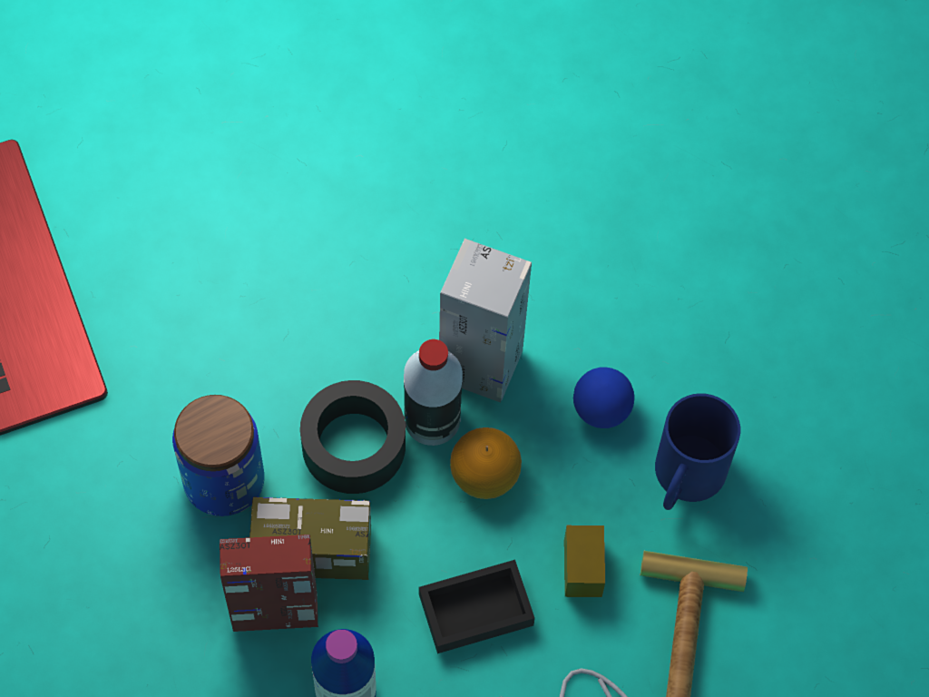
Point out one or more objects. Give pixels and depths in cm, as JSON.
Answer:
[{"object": "ball", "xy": [603, 397], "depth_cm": 237.5}]

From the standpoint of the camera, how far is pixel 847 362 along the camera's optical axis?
2.469 m

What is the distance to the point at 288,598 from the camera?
223.7cm

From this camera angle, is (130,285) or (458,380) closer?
(458,380)

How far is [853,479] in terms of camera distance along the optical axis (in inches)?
94.83

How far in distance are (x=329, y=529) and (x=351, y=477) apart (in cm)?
7.7

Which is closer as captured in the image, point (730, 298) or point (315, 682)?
point (315, 682)

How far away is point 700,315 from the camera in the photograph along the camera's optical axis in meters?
2.491

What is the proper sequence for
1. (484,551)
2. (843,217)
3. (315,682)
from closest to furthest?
(315,682), (484,551), (843,217)

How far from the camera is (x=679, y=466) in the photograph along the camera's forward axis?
231.1cm

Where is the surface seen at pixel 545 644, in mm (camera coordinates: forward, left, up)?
(2321, -85, -310)

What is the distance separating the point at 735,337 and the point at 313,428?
0.487m

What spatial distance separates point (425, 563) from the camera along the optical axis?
7.735 feet

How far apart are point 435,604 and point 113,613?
0.337 meters

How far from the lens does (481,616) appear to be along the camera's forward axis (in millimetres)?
2330

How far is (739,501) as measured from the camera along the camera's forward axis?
2.395 meters

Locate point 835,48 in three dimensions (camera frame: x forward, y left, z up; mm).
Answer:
(2648, -443, 358)

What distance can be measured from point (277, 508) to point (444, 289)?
290 mm
